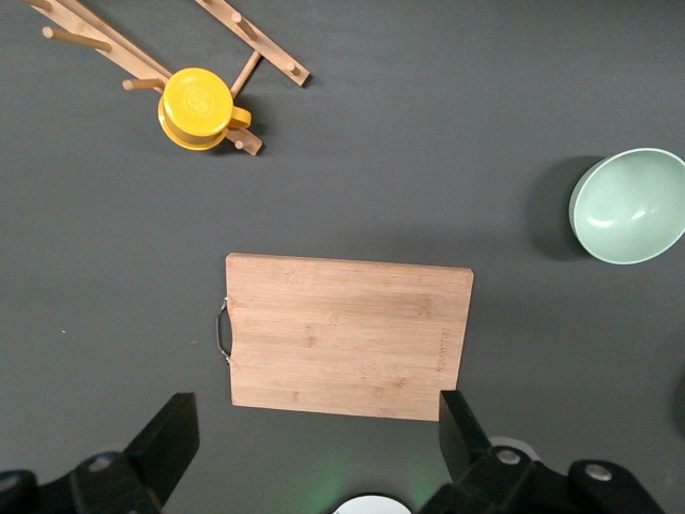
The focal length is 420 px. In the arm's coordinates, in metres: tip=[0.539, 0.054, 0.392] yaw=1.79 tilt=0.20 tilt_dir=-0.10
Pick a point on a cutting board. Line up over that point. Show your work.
Cutting board: pixel (348, 334)
Going straight down, the gripper lands at: (356, 224)
Offset right in the picture ≈ -0.014 m
Offset up in the picture ≈ -0.153 m
Picture right, in the arm's axes = (cos(yaw), sin(yaw)) = (cos(1.79), sin(1.79)) = (-0.217, 0.976)
Picture up, in the arm's axes = (-sin(yaw), cos(yaw)) = (-0.976, -0.217)
Move = offset right × picture right + offset up × picture up = -0.014 × (-0.217, 0.976) + (-0.153) × (-0.976, -0.217) = (0.152, 0.020) m
New position = tip + move = (0.539, 0.054) + (0.152, 0.020) = (0.691, 0.074) m
Distance to move = √(0.152² + 0.020²) = 0.153 m
Lined up before the move (within 0.02 m)? 0.153 ≥ 0.02, so no
